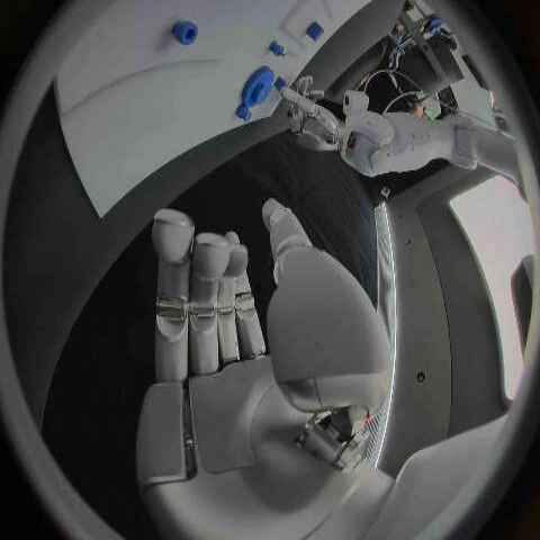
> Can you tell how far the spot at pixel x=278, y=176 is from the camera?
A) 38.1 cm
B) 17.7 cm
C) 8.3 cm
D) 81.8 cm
D
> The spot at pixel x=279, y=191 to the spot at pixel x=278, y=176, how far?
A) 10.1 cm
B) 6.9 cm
A
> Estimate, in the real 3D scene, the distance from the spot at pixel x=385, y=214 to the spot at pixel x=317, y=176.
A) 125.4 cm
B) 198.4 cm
B
